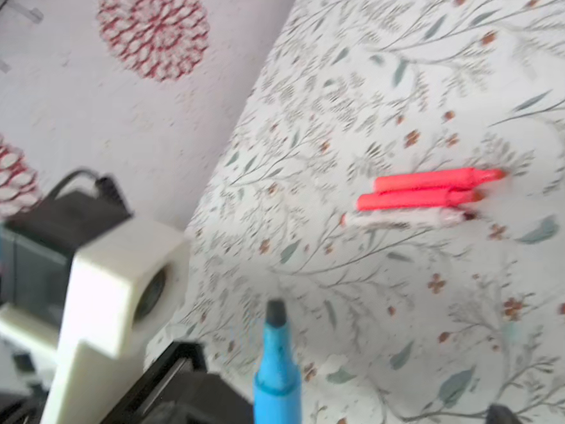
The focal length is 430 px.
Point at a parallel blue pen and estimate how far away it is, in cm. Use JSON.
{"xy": [276, 399], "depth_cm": 12.3}
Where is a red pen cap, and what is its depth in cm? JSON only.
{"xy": [460, 177], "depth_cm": 31.9}
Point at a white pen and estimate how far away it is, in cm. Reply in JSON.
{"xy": [396, 217], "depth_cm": 34.6}
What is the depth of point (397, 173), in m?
0.39
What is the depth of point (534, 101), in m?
0.32
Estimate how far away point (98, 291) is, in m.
0.12
